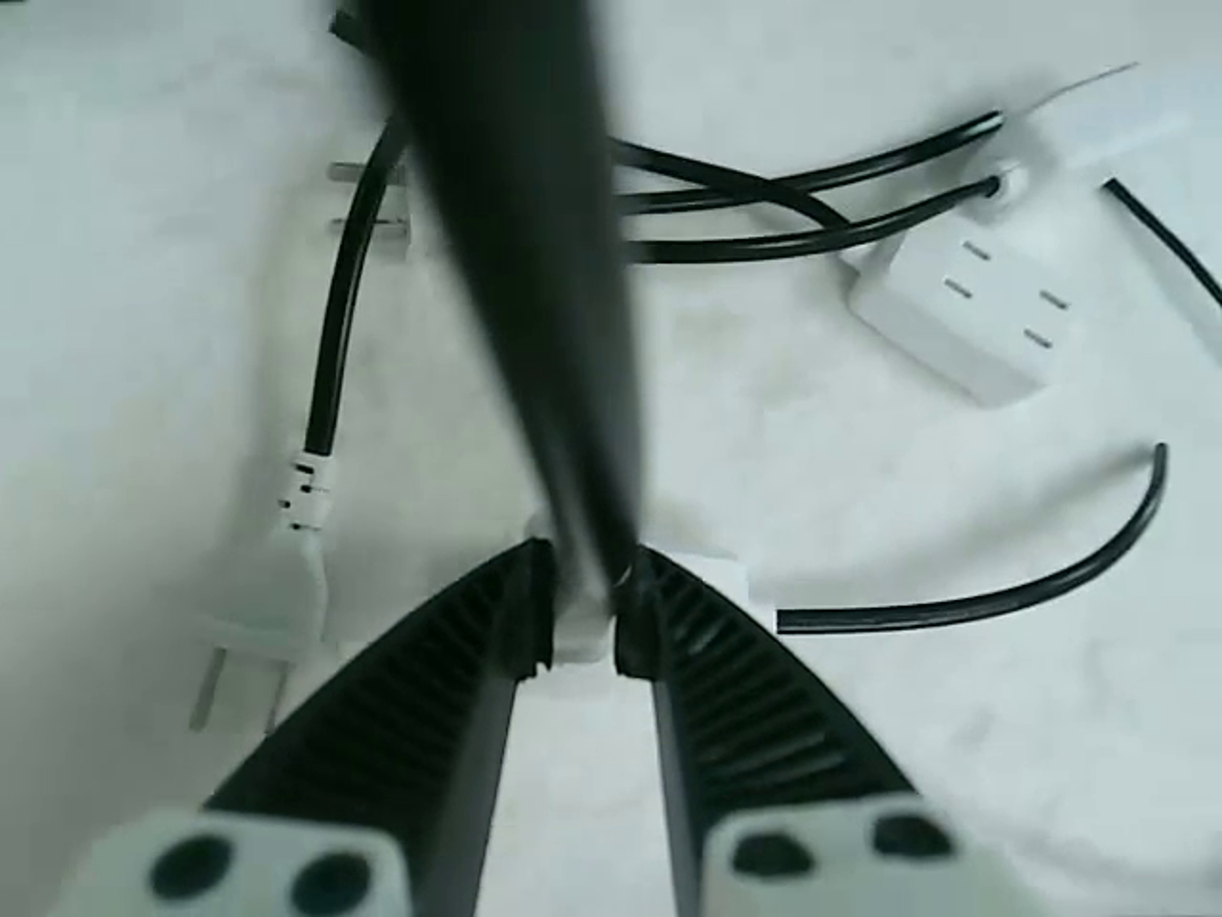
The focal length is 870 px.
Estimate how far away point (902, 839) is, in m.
0.076
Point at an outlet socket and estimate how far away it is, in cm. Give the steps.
Pixel: (965, 304)
Endpoints: (880, 244), (1056, 366)
Apparent span = √((1056 − 880)² + (366 − 244)²) = 214 px
True span ≈ 4.9 cm
Distance = focal length × true span ÷ apparent span = 870 × 4.9 ÷ 214 = 19.9 cm
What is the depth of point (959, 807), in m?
0.185
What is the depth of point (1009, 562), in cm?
20.4
